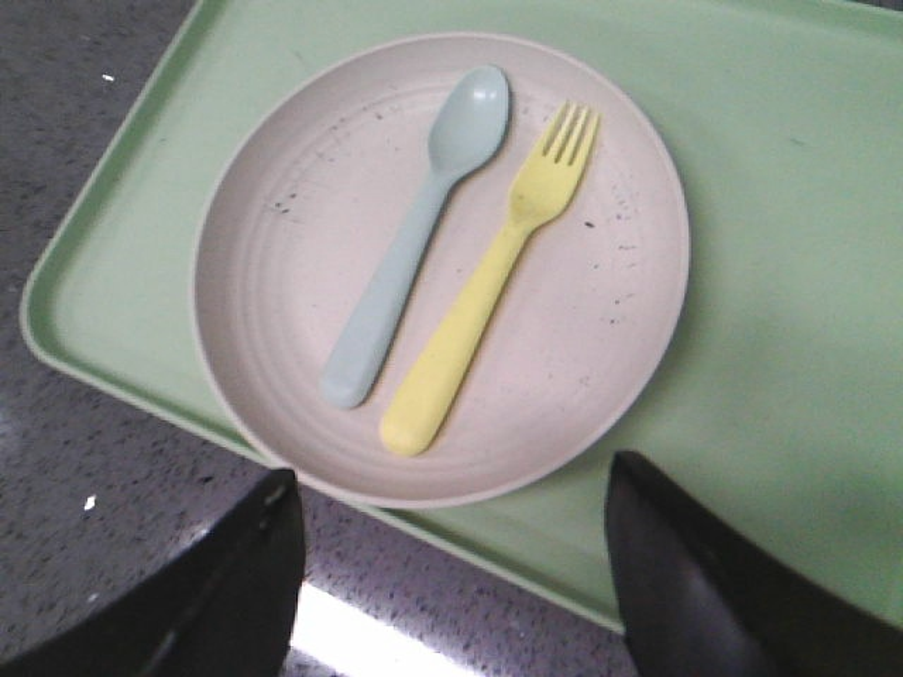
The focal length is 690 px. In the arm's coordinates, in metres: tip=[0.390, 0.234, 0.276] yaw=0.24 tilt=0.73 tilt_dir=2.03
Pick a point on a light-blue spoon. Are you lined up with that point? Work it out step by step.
Light-blue spoon: at (471, 120)
Spot straight below the gripper: (543, 547)
Gap right in the picture ≈ -0.019 m
Gap up in the picture ≈ 0.182 m
Picture right, in the arm's axes = (cos(yaw), sin(yaw)) = (cos(0.24), sin(0.24)) = (0.971, 0.238)
Picture up, in the arm's axes = (-sin(yaw), cos(yaw)) = (-0.238, 0.971)
Move = gap right × picture right + gap up × picture up = -0.019 × (0.971, 0.238) + 0.182 × (-0.238, 0.971) = (-0.062, 0.172) m
New position = tip + move = (0.390, 0.234) + (-0.062, 0.172) = (0.328, 0.406) m
Length of the move = √((-0.062)² + 0.172²) = 0.183 m
Lined up (within 0.02 m)? 0.183 ≥ 0.02, so no
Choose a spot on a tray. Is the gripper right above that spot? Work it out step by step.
Tray: at (766, 409)
Spot straight below the gripper: (543, 547)
Gap right in the picture ≈ 0.085 m
Gap up in the picture ≈ 0.047 m
Picture right, in the arm's axes = (cos(yaw), sin(yaw)) = (cos(0.24), sin(0.24)) = (0.971, 0.238)
Picture up, in the arm's axes = (-sin(yaw), cos(yaw)) = (-0.238, 0.971)
Move = gap right × picture right + gap up × picture up = 0.085 × (0.971, 0.238) + 0.047 × (-0.238, 0.971) = (0.071, 0.066) m
New position = tip + move = (0.390, 0.234) + (0.071, 0.066) = (0.461, 0.300) m
Length of the move = √(0.071² + 0.066²) = 0.097 m
Lined up (within 0.02 m)? 0.097 ≥ 0.02, so no
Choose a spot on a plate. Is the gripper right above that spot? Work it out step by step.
Plate: at (315, 193)
Spot straight below the gripper: (543, 547)
Gap right in the picture ≈ -0.094 m
Gap up in the picture ≈ 0.158 m
Picture right, in the arm's axes = (cos(yaw), sin(yaw)) = (cos(0.24), sin(0.24)) = (0.971, 0.238)
Picture up, in the arm's axes = (-sin(yaw), cos(yaw)) = (-0.238, 0.971)
Move = gap right × picture right + gap up × picture up = -0.094 × (0.971, 0.238) + 0.158 × (-0.238, 0.971) = (-0.129, 0.131) m
New position = tip + move = (0.390, 0.234) + (-0.129, 0.131) = (0.261, 0.365) m
Length of the move = √((-0.129)² + 0.131²) = 0.184 m
Lined up (within 0.02 m)? 0.184 ≥ 0.02, so no
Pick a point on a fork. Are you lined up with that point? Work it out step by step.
Fork: at (546, 182)
Spot straight below the gripper: (543, 547)
Gap right in the picture ≈ 0.012 m
Gap up in the picture ≈ 0.148 m
Picture right, in the arm's axes = (cos(yaw), sin(yaw)) = (cos(0.24), sin(0.24)) = (0.971, 0.238)
Picture up, in the arm's axes = (-sin(yaw), cos(yaw)) = (-0.238, 0.971)
Move = gap right × picture right + gap up × picture up = 0.012 × (0.971, 0.238) + 0.148 × (-0.238, 0.971) = (-0.024, 0.147) m
New position = tip + move = (0.390, 0.234) + (-0.024, 0.147) = (0.366, 0.381) m
Length of the move = √((-0.024)² + 0.147²) = 0.149 m
Lined up (within 0.02 m)? 0.149 ≥ 0.02, so no
